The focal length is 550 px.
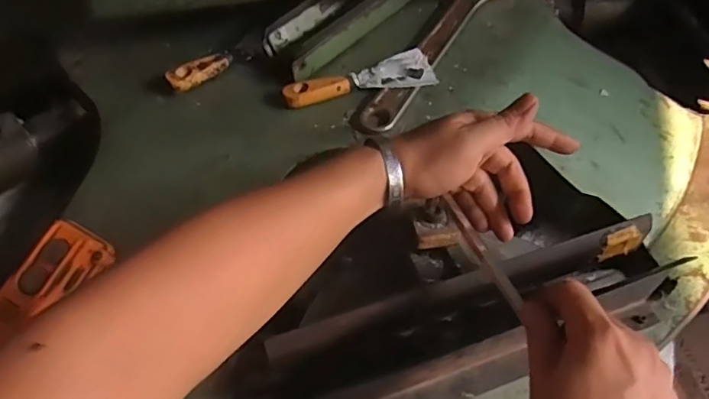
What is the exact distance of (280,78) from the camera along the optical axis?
22.98 inches

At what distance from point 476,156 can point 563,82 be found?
293 millimetres

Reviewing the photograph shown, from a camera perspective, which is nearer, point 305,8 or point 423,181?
point 423,181

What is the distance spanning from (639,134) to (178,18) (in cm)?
52.2

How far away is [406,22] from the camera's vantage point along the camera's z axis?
0.67 meters

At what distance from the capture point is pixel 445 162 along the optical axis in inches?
15.20

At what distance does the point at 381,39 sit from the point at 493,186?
29.0 cm

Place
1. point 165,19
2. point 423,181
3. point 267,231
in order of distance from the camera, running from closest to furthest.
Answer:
point 267,231
point 423,181
point 165,19

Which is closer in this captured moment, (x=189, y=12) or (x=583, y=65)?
(x=189, y=12)

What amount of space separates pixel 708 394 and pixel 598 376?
0.57 meters

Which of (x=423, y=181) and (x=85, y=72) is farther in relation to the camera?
(x=85, y=72)

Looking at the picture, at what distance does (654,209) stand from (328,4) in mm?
420

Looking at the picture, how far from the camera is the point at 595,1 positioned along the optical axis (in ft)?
2.40

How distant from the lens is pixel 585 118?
605mm

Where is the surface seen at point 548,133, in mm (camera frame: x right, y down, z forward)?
(153, -52, 430)

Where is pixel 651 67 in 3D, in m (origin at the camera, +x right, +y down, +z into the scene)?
(0.398, -0.177, 0.732)

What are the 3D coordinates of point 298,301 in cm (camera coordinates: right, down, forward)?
(-5.8, 10.6, 56.8)

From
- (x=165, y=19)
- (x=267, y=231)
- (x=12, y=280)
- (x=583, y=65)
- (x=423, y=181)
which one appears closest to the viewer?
(x=267, y=231)

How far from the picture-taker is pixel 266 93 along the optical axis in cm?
58.0

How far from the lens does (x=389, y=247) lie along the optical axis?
57.7 centimetres

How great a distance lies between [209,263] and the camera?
30.0cm

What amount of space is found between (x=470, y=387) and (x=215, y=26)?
0.46m

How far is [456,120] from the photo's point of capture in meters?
0.39
